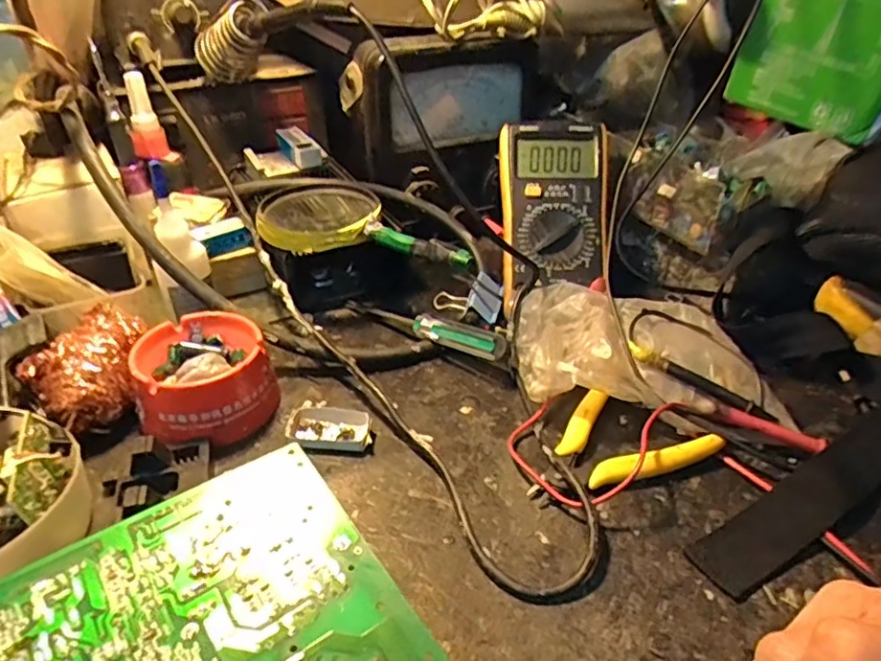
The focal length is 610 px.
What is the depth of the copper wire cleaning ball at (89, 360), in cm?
37.9
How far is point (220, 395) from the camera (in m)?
0.370
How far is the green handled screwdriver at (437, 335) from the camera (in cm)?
45.0
